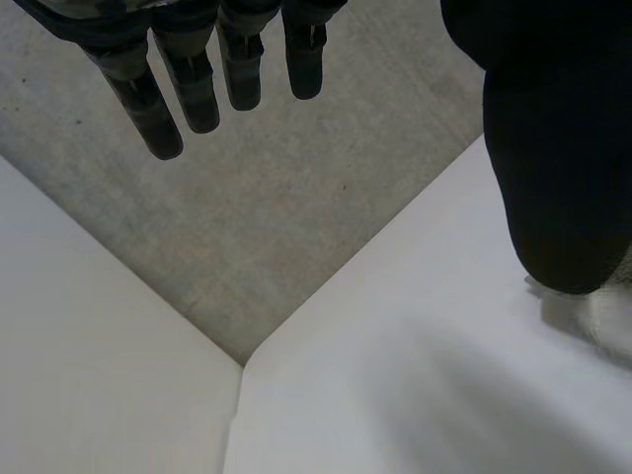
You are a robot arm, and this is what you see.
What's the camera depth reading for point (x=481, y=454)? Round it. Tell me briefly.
Roughly 0.23 m.

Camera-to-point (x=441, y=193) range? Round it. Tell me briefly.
Roughly 0.60 m.

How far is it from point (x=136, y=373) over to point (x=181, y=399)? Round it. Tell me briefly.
Roughly 0.07 m.

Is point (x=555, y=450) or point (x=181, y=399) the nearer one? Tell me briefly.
Point (x=555, y=450).

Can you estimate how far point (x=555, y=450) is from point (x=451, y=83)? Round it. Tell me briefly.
Approximately 0.60 m.

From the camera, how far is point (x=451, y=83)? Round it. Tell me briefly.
0.65 m from the camera.

